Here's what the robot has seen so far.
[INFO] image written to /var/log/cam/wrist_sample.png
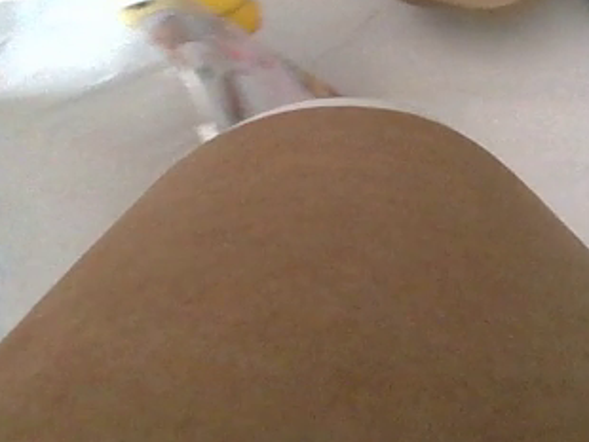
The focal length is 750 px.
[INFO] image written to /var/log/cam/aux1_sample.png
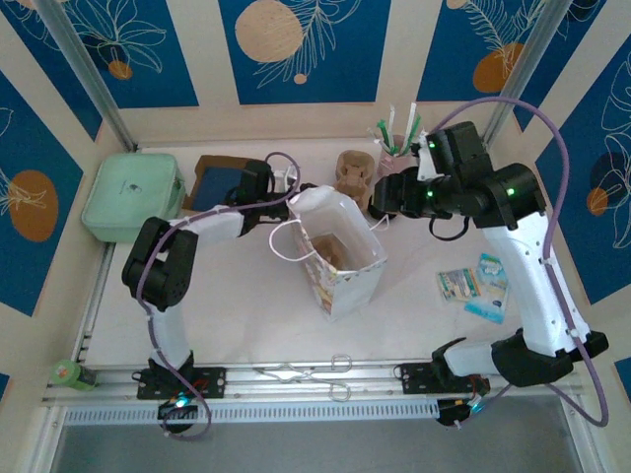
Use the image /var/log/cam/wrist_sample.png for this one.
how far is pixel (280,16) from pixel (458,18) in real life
4.8 inches

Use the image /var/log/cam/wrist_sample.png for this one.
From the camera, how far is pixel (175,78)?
8.8 inches

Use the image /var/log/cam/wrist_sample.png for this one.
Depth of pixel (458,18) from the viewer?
17.7 inches

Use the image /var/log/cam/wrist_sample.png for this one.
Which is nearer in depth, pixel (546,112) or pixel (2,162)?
pixel (2,162)

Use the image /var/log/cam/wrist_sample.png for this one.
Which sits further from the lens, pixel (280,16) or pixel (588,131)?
pixel (280,16)

